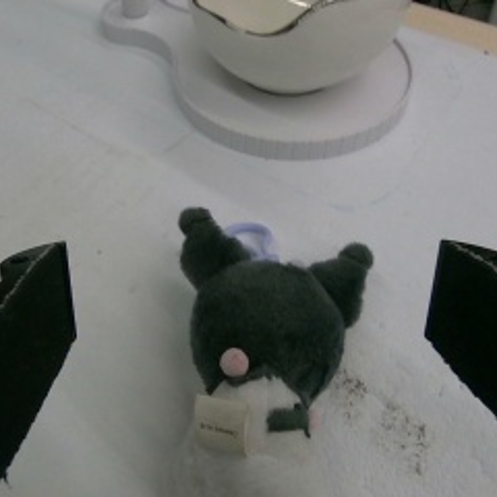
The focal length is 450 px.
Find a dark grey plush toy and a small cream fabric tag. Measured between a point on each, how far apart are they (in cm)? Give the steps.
Dark grey plush toy: at (278, 309), depth ~ 16.6 cm
Small cream fabric tag: at (220, 413), depth ~ 13.7 cm
Difference in the image plane ~ 3.6 cm
Depth difference = 16.6 - 13.7 = 2.9 cm
Straight-line distance = sqrt(difference in the image plane**2 + depth difference**2) = sqrt(3.6**2 + 2.9**2) = 4.6 cm
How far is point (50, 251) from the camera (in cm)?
9.1
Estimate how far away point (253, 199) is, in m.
0.265
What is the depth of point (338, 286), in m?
0.195
